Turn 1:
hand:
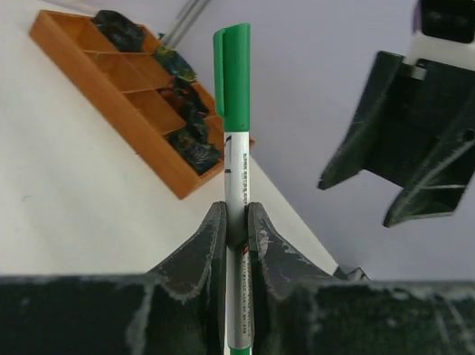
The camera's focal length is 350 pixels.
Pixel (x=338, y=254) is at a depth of 81.3 cm.
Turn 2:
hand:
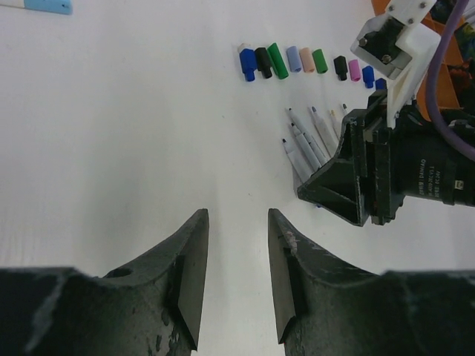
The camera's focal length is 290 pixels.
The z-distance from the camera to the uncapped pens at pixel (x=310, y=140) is 33.4 cm.
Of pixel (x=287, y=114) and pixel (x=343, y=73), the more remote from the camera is pixel (x=343, y=73).
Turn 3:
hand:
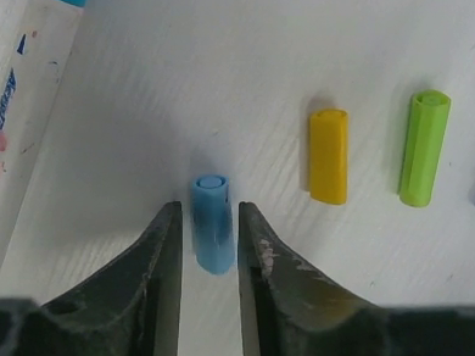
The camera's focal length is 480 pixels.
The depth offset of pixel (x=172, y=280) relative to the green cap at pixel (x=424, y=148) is -6.5 cm.
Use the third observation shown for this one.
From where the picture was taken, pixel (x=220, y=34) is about 13.4 cm away.
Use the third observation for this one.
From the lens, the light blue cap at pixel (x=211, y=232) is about 14.9 cm away.
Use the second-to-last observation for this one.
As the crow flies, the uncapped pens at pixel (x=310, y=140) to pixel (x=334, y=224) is 10.3 cm.
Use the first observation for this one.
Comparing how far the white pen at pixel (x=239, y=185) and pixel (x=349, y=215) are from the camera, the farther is pixel (x=349, y=215).
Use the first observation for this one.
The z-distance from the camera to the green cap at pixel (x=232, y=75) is 13.2 cm.
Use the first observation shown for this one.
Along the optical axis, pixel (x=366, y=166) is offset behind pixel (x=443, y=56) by 4.8 cm.
